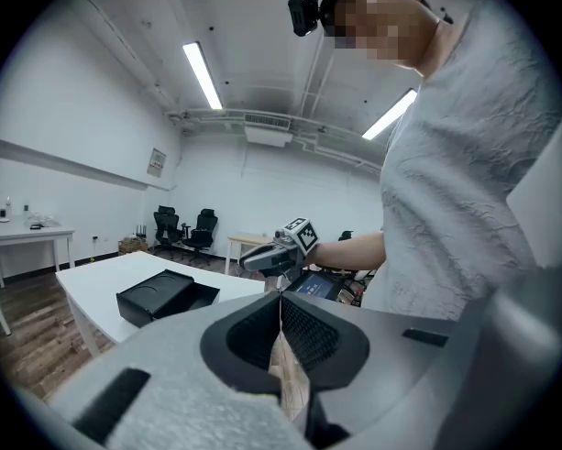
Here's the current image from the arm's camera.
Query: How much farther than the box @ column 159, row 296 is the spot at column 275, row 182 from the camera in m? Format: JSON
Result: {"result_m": 2.81}
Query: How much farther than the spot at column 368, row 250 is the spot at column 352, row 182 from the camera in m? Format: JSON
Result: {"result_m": 2.86}
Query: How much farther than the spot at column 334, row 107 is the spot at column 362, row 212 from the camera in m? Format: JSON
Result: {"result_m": 1.06}
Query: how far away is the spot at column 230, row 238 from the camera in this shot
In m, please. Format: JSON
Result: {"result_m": 2.18}
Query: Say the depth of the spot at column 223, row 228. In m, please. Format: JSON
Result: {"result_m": 3.08}
